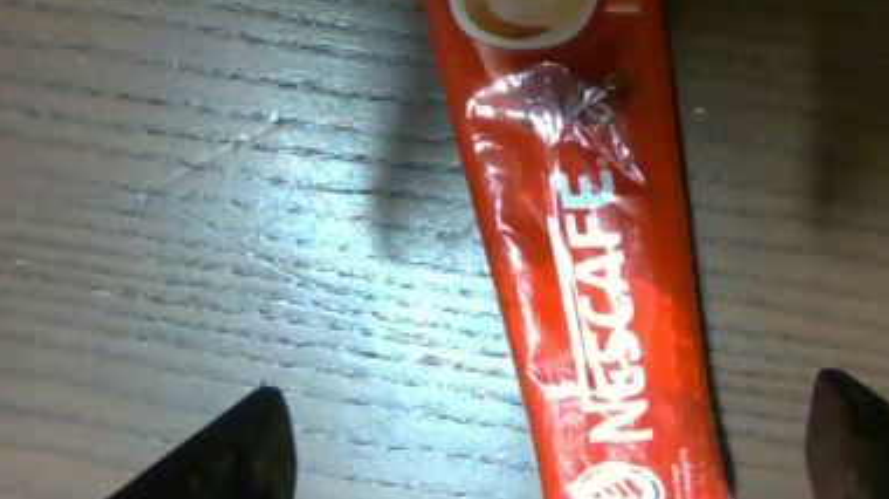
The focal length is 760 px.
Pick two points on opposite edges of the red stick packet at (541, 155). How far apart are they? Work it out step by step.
Physical span ≈ 2.8 cm
Opposite edges: (467, 173), (674, 125)
Span in pixels = √((674 − 467)² + (173 − 125)²) = 212 px
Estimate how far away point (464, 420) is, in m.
0.131
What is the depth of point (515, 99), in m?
0.096
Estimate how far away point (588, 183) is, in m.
0.100
